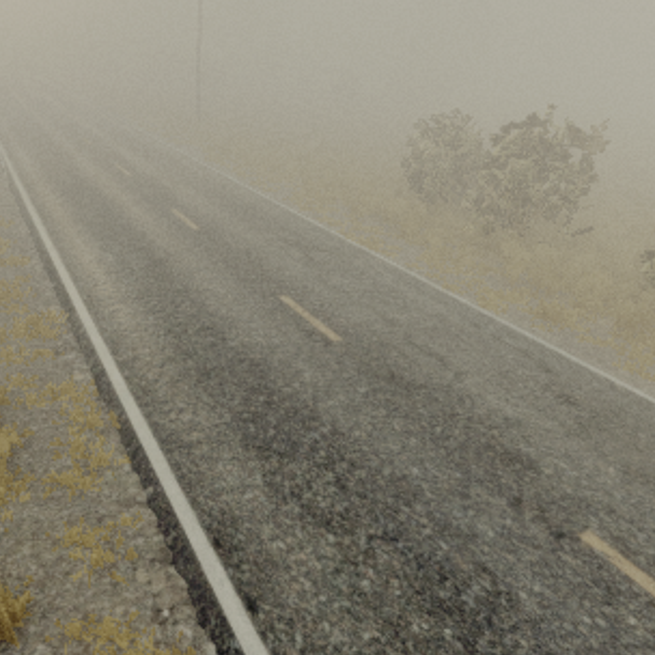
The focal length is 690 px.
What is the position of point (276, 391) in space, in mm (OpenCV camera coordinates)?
(-738, 889, 9560)

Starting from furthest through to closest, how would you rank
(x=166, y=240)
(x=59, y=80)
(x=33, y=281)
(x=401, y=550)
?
(x=59, y=80)
(x=166, y=240)
(x=33, y=281)
(x=401, y=550)

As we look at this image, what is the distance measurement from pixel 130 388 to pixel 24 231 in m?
9.43

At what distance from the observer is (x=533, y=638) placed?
584 centimetres

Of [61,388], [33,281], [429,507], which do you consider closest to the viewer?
[429,507]

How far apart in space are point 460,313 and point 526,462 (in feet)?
17.2

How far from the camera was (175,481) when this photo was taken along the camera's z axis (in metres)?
7.55

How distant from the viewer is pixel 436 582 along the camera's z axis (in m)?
6.36

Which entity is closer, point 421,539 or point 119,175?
point 421,539

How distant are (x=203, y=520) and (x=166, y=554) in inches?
20.4

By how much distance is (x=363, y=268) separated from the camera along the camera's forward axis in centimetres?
1548

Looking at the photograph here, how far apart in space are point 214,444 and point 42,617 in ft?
9.50

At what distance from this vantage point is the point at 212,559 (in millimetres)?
6466

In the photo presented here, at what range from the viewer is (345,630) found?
227 inches

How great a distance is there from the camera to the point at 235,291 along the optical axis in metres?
13.2

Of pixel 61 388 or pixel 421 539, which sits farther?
pixel 61 388

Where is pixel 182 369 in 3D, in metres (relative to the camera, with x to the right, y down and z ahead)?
(-2.18, 0.62, 10.02)

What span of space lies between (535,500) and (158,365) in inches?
218

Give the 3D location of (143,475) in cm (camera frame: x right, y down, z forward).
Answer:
(-214, 170, 774)

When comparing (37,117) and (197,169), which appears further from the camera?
(37,117)

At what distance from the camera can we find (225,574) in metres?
6.29
